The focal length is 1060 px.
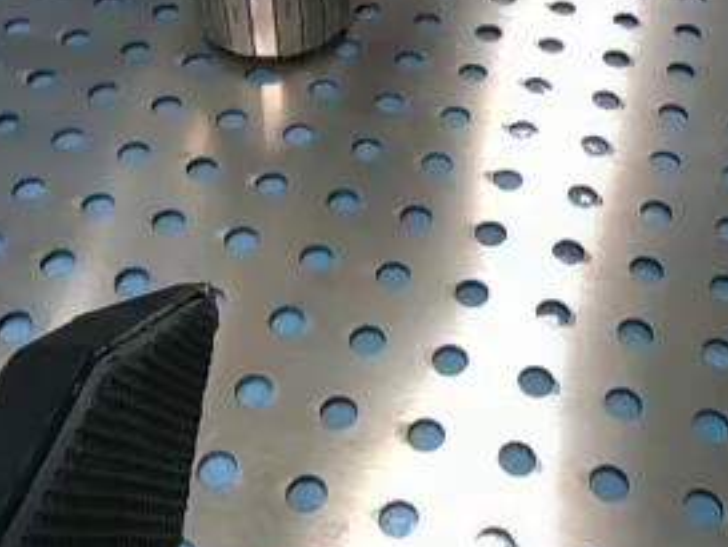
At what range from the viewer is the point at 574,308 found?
194 mm

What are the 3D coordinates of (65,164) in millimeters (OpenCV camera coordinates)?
(-61, -22, 219)

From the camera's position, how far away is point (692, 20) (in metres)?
0.245

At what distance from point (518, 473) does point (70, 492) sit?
112 millimetres

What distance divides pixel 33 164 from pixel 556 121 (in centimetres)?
10.9

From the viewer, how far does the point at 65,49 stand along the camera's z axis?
24.1 cm

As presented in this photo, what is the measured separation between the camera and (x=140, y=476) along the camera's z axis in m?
0.089

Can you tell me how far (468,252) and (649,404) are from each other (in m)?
0.045

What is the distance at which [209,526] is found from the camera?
0.558ft

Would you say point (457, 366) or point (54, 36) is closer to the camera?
point (457, 366)

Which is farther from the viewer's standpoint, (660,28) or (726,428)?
(660,28)

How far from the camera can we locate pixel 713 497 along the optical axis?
171 millimetres

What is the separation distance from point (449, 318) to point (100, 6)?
0.122 metres

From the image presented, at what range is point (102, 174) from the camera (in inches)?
8.54

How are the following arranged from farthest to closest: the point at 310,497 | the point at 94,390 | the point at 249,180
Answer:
the point at 249,180
the point at 310,497
the point at 94,390

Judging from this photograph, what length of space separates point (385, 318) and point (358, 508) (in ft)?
0.120

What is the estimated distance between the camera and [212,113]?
228 millimetres

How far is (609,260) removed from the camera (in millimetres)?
200

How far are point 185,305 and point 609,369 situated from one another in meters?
0.104

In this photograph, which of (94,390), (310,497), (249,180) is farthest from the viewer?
(249,180)

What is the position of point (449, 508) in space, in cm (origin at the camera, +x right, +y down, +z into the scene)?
(1.4, 3.7, 17.1)

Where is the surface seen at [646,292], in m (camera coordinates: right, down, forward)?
(0.053, 0.004, 0.196)

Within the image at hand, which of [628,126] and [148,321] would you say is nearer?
[148,321]
